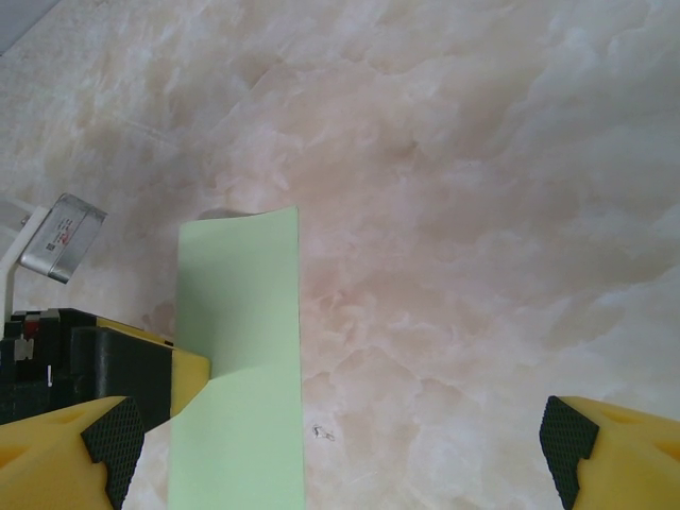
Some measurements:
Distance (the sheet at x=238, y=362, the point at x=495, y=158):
0.186 m.
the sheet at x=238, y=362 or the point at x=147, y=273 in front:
The sheet at x=238, y=362.
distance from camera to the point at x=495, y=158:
0.191 m.
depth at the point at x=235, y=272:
0.274 m.
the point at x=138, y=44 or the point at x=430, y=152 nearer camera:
The point at x=430, y=152.
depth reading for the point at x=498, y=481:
0.168 m.
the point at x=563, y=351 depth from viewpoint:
0.163 m.
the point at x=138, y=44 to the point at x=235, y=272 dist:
0.284 m.
